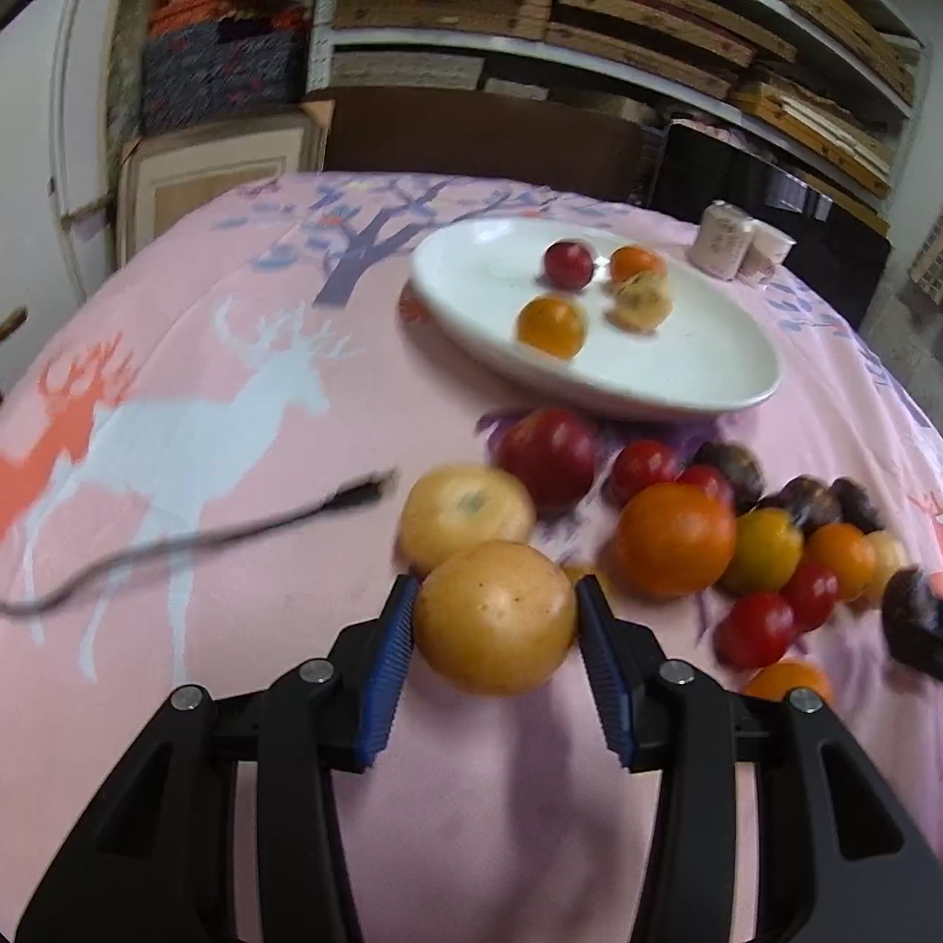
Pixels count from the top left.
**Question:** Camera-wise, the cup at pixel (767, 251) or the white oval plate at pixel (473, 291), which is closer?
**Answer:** Should be the white oval plate.

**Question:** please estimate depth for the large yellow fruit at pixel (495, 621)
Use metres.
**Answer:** Roughly 0.100 m.

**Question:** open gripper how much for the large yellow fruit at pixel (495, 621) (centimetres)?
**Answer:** About 4.1 cm.

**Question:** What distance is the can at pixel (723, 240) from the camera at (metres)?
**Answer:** Looks like 0.420 m.

